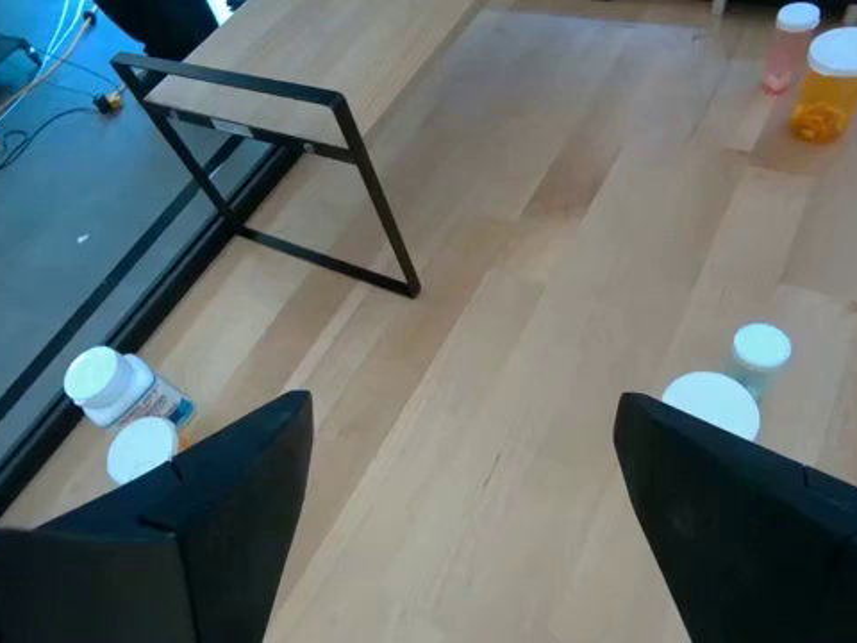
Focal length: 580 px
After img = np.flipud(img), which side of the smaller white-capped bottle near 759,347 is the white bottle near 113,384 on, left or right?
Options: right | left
left

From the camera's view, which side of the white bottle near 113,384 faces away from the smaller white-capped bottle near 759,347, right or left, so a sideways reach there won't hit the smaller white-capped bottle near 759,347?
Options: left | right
left

